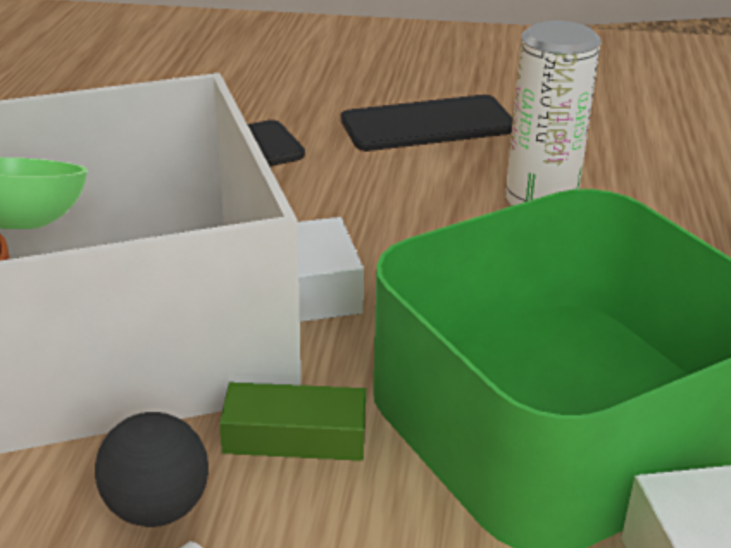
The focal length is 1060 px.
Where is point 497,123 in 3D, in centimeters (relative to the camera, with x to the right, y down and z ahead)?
(11.0, -12.7, 90.1)

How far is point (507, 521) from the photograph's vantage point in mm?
522

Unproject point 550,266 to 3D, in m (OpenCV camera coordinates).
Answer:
(0.115, -0.005, 0.671)

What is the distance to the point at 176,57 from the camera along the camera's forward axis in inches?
40.72

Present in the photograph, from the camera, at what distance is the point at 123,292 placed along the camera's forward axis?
0.541 m

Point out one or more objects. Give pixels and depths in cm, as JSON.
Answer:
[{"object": "can", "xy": [550, 109], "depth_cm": 73.7}]

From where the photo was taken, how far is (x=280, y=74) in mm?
1001

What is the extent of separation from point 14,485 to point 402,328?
222 mm

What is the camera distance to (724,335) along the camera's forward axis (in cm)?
60.3

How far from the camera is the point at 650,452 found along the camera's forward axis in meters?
0.515

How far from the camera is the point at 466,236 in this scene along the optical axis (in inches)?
24.34

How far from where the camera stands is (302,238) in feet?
2.275
